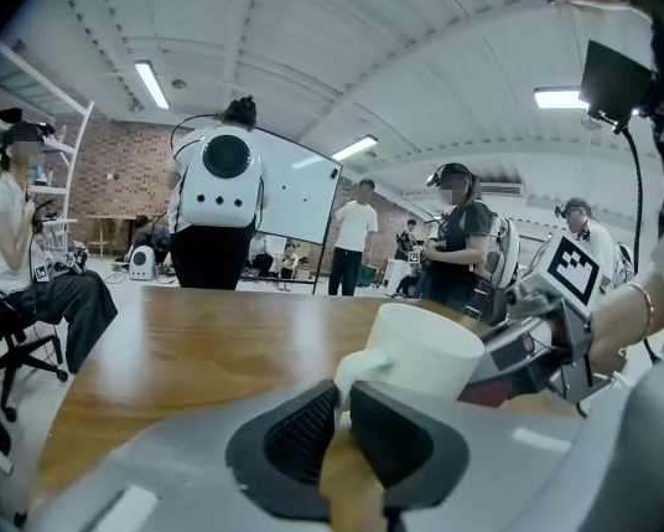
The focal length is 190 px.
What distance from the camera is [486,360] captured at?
13.2 cm

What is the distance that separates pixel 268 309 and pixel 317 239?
168.8 cm

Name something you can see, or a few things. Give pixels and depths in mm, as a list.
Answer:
- whiteboard (296, 200): 1771 mm

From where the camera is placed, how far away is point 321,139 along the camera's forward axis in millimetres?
3516

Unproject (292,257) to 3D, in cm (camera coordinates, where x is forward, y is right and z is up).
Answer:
(311.2, -65.3, 15.0)

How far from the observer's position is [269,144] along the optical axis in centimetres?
151.0

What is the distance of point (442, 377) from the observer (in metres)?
0.092

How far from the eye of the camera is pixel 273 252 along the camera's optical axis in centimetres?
311.2

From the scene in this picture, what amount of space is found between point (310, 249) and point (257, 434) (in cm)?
418.1

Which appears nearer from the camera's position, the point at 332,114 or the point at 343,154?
the point at 332,114

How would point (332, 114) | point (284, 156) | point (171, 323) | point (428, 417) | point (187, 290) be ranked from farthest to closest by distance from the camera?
point (332, 114) > point (284, 156) > point (187, 290) > point (171, 323) > point (428, 417)

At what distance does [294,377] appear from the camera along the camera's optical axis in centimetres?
17.7

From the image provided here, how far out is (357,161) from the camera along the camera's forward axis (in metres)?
4.178

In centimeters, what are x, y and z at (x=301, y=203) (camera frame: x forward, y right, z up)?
(180.5, -29.8, 61.2)

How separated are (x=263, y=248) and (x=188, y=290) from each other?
9.528ft

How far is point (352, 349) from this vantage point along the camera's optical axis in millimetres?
262

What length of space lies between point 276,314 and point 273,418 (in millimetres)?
267

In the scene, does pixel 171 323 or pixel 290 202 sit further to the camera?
pixel 290 202
